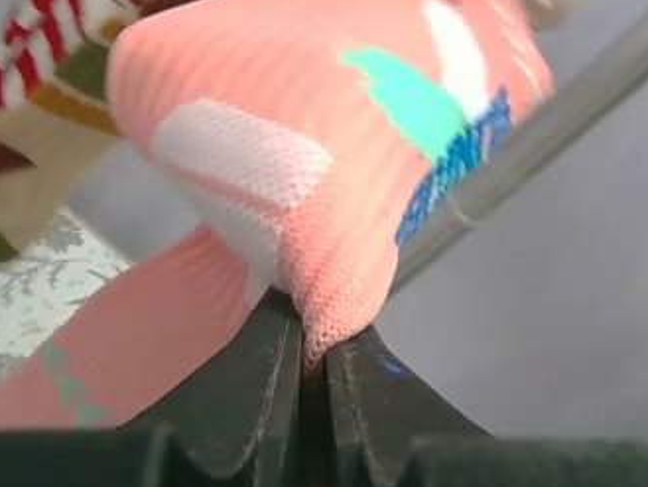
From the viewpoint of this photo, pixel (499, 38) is 16.9 centimetres away.
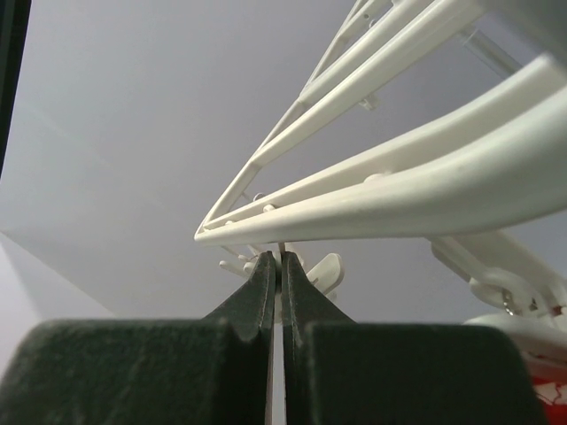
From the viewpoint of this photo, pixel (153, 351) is 3.2 centimetres away.
